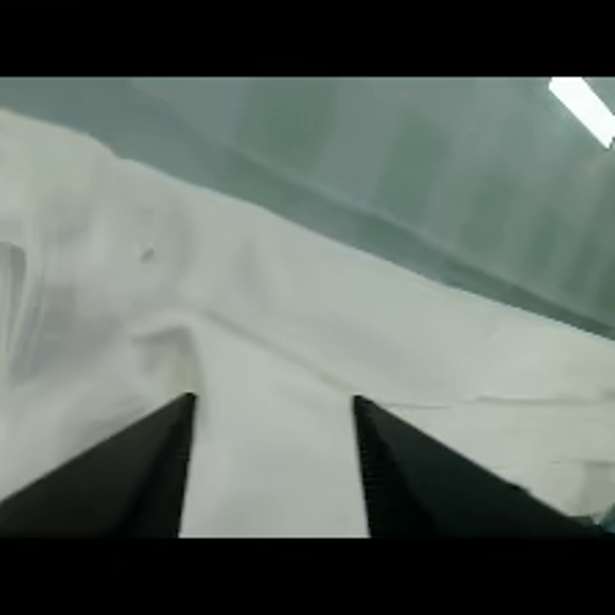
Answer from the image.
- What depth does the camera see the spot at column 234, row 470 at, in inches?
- 10.8 inches.
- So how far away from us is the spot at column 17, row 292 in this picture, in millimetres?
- 186 millimetres.
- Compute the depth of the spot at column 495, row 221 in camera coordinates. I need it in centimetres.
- 35.4 centimetres.
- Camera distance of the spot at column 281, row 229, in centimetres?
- 24.8 centimetres.
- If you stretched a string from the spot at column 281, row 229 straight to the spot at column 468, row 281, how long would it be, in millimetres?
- 149 millimetres.
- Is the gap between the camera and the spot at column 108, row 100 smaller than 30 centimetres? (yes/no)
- Yes.
